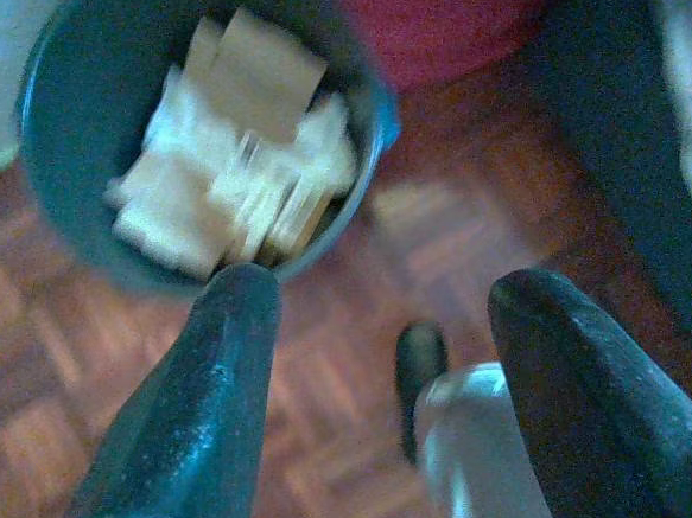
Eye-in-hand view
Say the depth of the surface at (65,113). Roughly 44.6 cm.
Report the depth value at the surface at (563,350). Roughly 7.2 cm from the viewpoint.
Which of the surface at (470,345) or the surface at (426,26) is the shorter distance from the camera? The surface at (426,26).
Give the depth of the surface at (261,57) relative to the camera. It's roughly 47.5 cm from the lens.
